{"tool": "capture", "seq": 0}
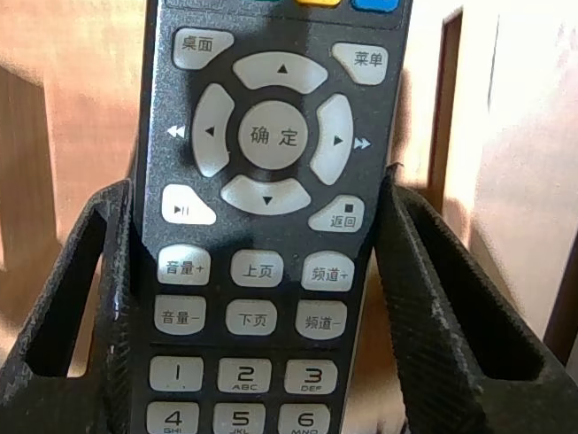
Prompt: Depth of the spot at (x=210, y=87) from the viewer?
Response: around 9.8 cm

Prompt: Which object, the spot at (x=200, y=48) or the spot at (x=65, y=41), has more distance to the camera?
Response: the spot at (x=65, y=41)

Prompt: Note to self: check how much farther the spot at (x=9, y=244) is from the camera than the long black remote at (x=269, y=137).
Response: around 24.3 cm

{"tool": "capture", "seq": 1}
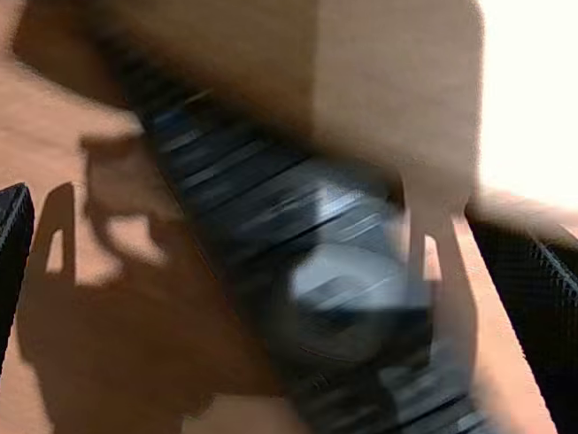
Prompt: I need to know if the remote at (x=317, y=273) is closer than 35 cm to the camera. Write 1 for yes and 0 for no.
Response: 1

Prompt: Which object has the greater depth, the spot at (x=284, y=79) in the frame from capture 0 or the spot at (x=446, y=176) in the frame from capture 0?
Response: the spot at (x=446, y=176) in the frame from capture 0

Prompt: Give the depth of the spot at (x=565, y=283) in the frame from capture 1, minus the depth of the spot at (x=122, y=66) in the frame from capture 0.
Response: -17.6 cm

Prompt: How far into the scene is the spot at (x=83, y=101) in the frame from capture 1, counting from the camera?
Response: around 16.3 cm

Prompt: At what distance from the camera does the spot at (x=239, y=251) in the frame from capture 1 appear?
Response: around 15.0 cm

